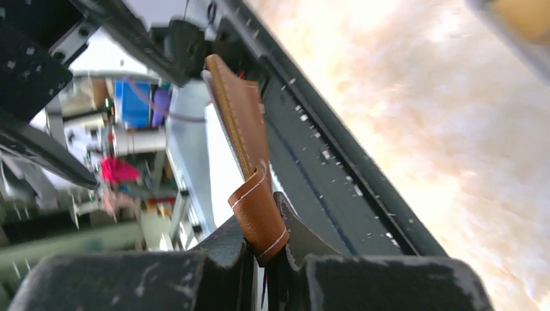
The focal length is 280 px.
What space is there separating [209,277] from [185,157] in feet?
2.733

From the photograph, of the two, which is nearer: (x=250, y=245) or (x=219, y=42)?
(x=250, y=245)

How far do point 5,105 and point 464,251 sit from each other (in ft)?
1.129

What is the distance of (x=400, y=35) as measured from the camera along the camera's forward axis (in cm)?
26.5

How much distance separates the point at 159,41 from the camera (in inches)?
16.16

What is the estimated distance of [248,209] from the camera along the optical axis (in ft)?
0.279

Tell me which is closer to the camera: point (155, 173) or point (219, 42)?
point (219, 42)

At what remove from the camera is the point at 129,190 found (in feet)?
11.483

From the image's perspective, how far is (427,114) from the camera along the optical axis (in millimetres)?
253

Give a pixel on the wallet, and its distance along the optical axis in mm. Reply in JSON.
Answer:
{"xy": [237, 120], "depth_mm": 100}

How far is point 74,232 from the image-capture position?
4.404 metres

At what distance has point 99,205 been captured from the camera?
9.895ft

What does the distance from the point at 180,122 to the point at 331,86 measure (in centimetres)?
60.2

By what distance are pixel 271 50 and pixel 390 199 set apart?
292 mm

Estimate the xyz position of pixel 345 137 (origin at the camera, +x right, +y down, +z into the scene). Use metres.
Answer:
(0.086, -0.024, 0.344)

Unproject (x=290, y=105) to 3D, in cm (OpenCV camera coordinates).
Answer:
(2.2, -7.6, 41.0)

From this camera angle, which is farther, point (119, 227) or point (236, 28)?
point (119, 227)

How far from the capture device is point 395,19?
26.7cm
